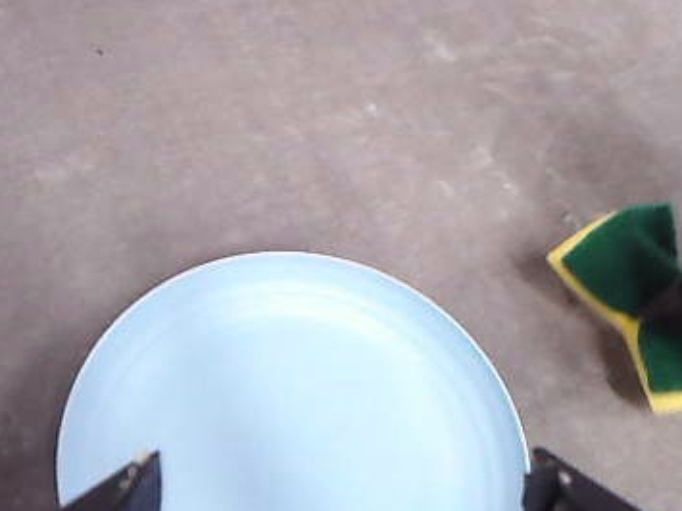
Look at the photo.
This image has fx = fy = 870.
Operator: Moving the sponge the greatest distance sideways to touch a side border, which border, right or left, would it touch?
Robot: Left
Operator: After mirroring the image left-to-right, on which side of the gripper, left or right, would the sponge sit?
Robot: Left
